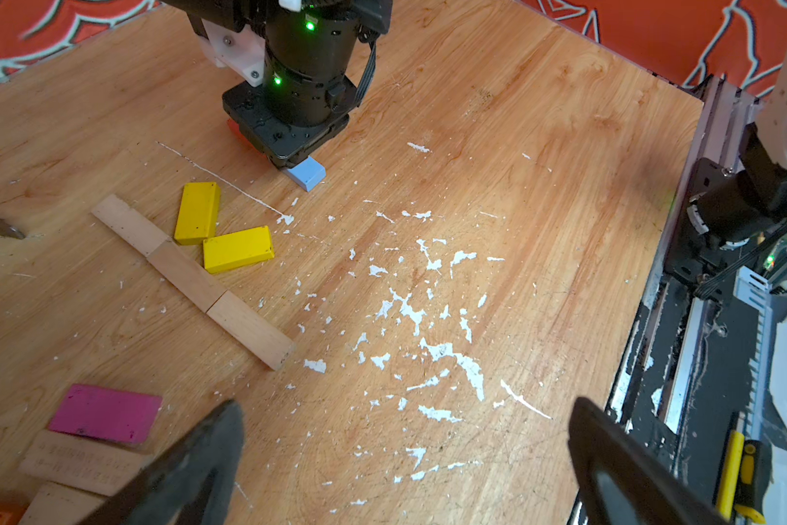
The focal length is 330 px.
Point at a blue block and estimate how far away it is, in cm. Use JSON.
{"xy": [308, 173], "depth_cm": 35.1}
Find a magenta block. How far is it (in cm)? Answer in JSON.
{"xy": [97, 412], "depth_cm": 23.8}
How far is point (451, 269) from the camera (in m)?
0.337
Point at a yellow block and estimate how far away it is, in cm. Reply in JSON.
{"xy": [197, 217], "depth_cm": 31.5}
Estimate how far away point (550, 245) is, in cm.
36.5
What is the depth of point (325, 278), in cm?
31.7
